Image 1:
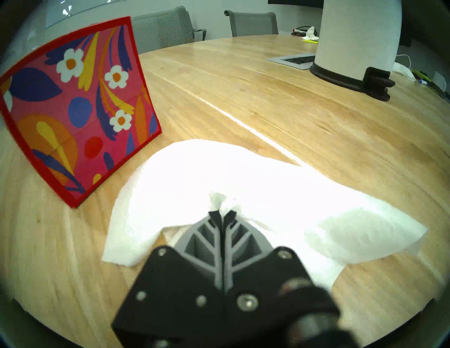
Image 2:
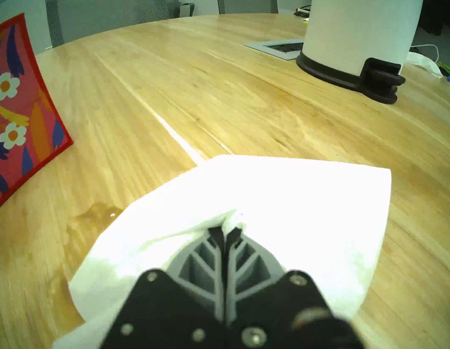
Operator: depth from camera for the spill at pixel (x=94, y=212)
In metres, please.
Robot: 0.126 m
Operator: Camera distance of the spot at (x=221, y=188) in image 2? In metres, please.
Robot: 0.134 m
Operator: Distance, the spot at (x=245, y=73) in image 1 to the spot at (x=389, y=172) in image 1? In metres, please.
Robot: 0.306 m
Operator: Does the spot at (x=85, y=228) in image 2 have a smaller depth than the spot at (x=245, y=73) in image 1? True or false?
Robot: true
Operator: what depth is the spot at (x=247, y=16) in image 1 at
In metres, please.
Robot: 0.880 m
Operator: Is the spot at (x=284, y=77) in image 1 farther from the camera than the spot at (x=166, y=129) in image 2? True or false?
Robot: true
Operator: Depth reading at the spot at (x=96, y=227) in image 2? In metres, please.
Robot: 0.118 m
